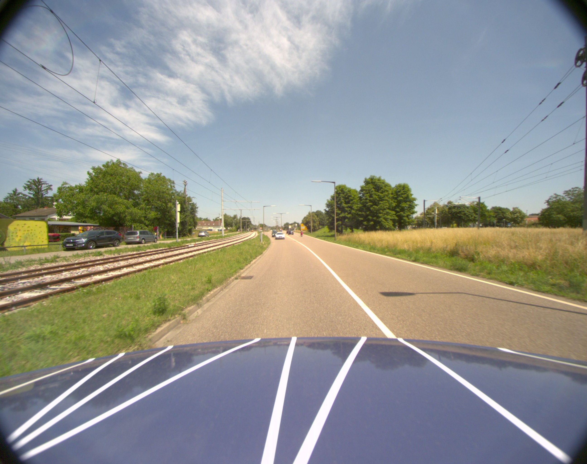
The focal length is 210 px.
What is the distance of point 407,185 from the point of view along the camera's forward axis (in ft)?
128

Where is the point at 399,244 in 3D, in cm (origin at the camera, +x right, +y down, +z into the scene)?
(753, 73, 1484)

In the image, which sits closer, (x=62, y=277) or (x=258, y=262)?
(x=62, y=277)

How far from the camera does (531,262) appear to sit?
21.1 ft

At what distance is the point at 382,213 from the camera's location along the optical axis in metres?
35.0

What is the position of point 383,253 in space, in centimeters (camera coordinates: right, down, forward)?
(581, 127, 1342)

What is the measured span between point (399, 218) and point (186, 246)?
3691 centimetres

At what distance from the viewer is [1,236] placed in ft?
62.5

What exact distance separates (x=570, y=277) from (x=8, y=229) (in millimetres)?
37125

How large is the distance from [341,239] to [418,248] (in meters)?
19.6

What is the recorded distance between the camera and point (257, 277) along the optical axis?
7847 millimetres

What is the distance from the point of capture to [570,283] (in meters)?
5.13

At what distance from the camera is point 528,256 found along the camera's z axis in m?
6.69

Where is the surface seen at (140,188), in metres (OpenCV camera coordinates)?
(-29.47, -8.74, 39.47)

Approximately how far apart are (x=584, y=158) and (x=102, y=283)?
15095mm

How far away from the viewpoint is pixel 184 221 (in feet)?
135

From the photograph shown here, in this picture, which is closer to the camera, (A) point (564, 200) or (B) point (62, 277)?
(B) point (62, 277)

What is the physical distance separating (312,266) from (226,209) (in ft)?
119

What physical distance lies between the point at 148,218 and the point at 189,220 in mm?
7778

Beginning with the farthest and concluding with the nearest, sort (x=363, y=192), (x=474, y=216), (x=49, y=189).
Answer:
1. (x=49, y=189)
2. (x=474, y=216)
3. (x=363, y=192)

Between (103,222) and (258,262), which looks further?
(103,222)

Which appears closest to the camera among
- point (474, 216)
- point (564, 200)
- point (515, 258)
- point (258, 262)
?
point (515, 258)

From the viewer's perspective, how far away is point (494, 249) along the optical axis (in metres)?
9.61
